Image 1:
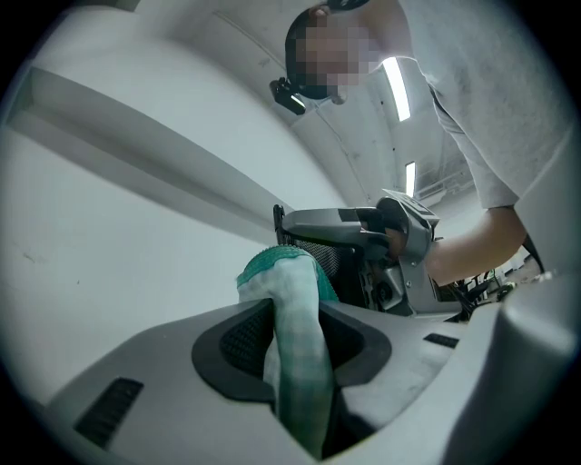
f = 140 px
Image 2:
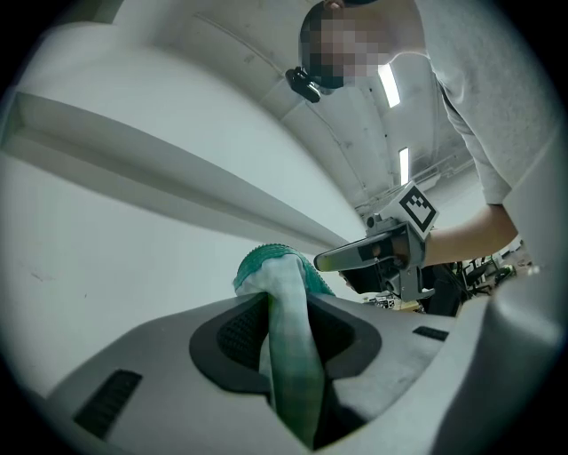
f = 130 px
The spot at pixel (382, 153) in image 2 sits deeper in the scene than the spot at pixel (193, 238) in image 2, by 192.5 centimetres.
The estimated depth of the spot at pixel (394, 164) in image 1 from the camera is 244.0 centimetres.
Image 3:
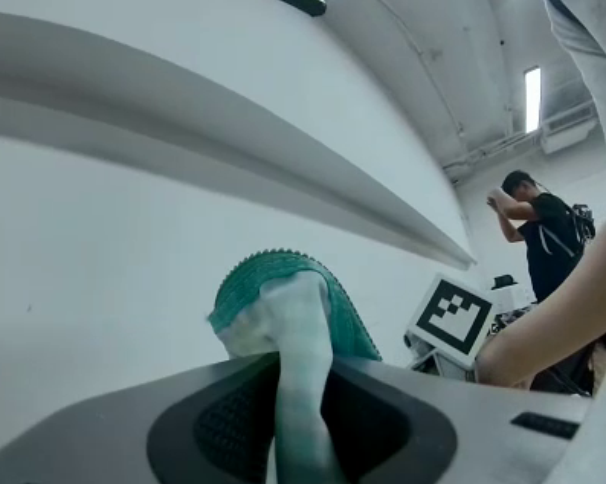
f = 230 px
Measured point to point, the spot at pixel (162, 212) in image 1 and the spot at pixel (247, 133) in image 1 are 56.8 centimetres apart.
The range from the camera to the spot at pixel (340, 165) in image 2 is 241.3 centimetres.
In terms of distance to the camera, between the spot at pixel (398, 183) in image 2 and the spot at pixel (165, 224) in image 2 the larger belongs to the spot at pixel (398, 183) in image 2.
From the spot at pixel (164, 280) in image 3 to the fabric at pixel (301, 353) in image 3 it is 38.8 centimetres.
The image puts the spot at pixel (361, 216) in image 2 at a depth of 423.1 centimetres.
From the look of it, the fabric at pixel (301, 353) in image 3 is 9.5 centimetres from the camera.
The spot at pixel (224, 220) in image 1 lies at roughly 52.5 centimetres from the camera.
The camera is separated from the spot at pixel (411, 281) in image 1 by 8.4 centimetres.
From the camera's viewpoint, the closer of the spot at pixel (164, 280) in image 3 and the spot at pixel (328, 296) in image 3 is the spot at pixel (328, 296) in image 3.
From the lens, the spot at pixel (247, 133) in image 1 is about 62.0 centimetres away.
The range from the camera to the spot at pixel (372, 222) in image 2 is 20.0 centimetres.
